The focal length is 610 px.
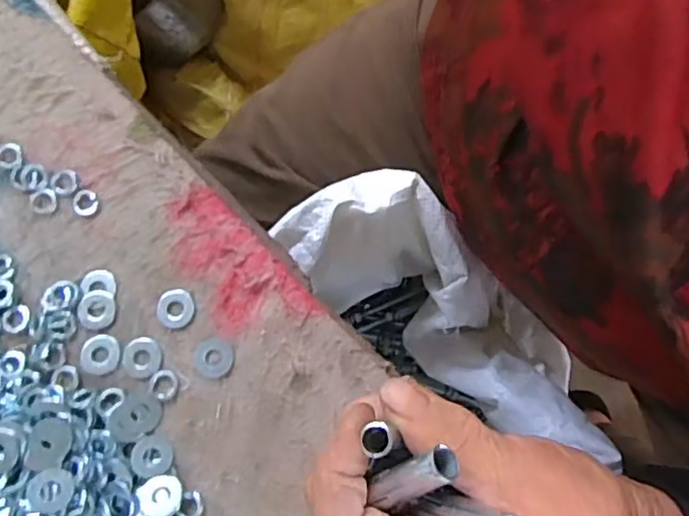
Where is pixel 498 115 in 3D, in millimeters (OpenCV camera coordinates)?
(81, -74, 313)

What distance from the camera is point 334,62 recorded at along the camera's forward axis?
456mm

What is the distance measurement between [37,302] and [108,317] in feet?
0.116

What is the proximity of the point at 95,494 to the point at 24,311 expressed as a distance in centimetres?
9.6

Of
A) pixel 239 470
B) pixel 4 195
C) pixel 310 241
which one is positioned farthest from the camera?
pixel 310 241

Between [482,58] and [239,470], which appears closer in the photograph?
[239,470]

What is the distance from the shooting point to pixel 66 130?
0.333 metres

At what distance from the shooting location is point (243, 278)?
1.012ft

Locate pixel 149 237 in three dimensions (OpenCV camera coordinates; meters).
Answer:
(-0.097, -0.010, 0.320)

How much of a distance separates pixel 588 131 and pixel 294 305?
0.532ft

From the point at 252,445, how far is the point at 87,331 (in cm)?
9.7

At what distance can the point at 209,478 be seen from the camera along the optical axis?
11.64 inches

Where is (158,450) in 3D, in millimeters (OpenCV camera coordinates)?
(-85, 90, 297)

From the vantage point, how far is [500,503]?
0.196 m

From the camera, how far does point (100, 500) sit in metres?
0.290

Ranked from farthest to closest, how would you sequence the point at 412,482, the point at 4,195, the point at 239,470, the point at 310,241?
the point at 310,241 → the point at 4,195 → the point at 239,470 → the point at 412,482

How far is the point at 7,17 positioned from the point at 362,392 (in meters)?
0.273

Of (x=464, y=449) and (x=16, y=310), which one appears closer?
(x=464, y=449)

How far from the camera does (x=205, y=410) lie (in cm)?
30.2

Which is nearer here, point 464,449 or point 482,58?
point 464,449

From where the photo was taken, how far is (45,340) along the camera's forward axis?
311mm

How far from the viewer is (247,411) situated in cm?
30.1

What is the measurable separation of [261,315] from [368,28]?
9.76 inches
